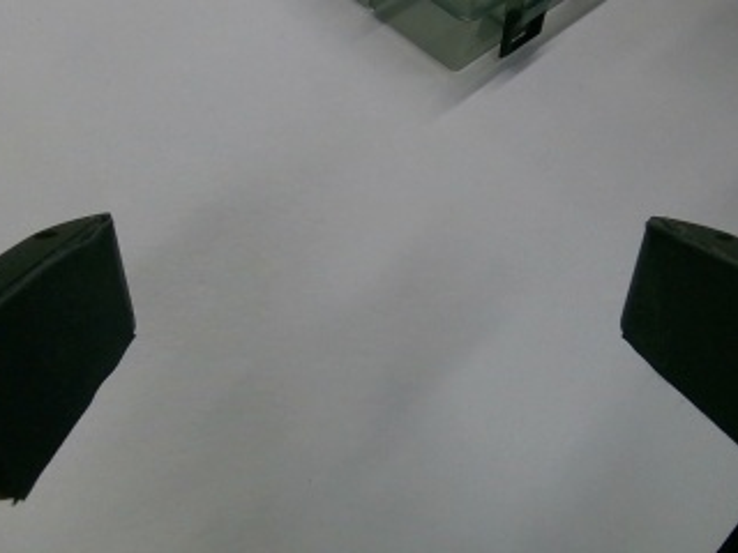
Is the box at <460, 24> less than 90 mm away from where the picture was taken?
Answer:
nope
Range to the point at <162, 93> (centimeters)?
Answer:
24.3 cm
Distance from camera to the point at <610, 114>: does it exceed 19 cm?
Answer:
yep
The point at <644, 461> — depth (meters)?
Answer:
0.174 m
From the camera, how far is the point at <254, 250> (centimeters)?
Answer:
20.5 cm
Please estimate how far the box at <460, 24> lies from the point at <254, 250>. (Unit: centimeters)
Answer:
13.9 cm
